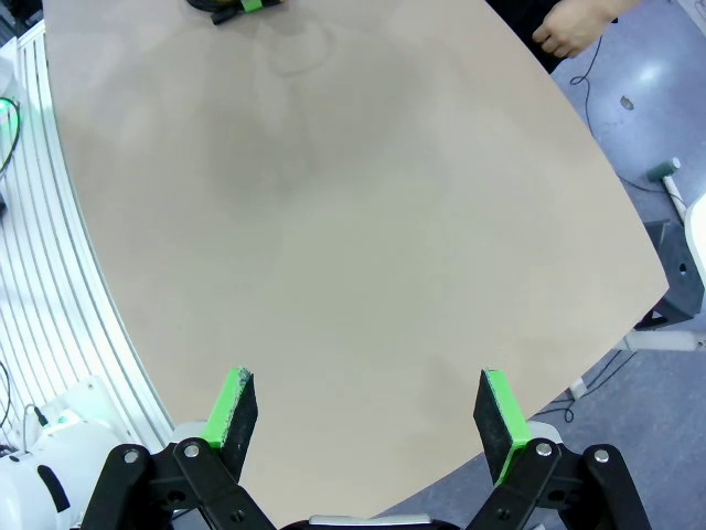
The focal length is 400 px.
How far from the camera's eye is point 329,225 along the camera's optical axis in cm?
39.8

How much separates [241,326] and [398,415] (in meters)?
0.180

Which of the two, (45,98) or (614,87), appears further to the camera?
(614,87)

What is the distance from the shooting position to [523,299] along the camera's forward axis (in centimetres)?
39.8

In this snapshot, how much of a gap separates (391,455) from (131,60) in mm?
571

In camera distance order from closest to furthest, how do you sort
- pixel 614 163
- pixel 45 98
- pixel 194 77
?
pixel 194 77 < pixel 45 98 < pixel 614 163

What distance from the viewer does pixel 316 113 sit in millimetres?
413

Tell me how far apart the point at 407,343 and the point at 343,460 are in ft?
0.444

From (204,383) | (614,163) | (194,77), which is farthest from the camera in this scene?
(614,163)

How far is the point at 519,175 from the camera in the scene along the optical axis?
0.416m

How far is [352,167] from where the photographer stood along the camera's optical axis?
0.407m

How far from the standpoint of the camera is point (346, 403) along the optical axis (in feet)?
1.236

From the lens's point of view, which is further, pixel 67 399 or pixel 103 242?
pixel 67 399

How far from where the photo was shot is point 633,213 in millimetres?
418

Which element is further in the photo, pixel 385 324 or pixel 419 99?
pixel 419 99

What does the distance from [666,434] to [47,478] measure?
2.054m

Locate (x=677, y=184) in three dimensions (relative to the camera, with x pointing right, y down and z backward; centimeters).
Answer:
(156.0, -42.3, -142.4)

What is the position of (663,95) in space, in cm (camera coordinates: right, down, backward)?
(164.1, -93.9, -148.9)

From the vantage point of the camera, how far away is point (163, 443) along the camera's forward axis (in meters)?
0.494

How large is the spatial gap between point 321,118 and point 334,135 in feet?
0.083

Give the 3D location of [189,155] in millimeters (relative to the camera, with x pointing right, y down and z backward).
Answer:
(-181, -130, -400)

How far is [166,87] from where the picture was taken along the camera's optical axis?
1.345 ft

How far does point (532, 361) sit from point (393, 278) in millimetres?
176
